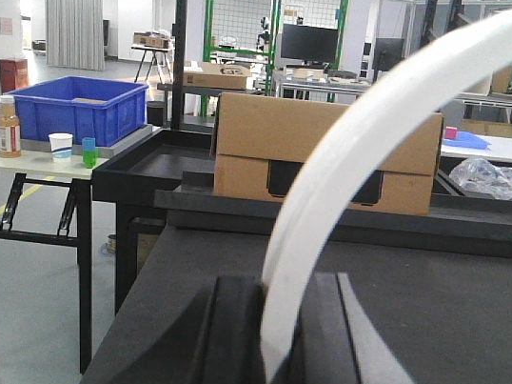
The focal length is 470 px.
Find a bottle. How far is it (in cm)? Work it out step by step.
Location: (9, 129)
Edges: (9, 94), (9, 157)
Apparent span = 157 - 94 = 63 px
Physical span: about 18.4 cm
Depth = focal length * physical span / apparent span = 470 * 18.4 / 63 = 137.3 cm
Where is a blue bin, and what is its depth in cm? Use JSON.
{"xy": [74, 106], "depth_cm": 146.0}
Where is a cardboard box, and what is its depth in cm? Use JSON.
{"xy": [279, 130], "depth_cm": 95.5}
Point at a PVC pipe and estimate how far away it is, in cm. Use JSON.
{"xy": [355, 145], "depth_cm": 8.2}
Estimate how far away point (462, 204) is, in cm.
121.8
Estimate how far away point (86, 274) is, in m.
1.439
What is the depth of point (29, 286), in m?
1.911
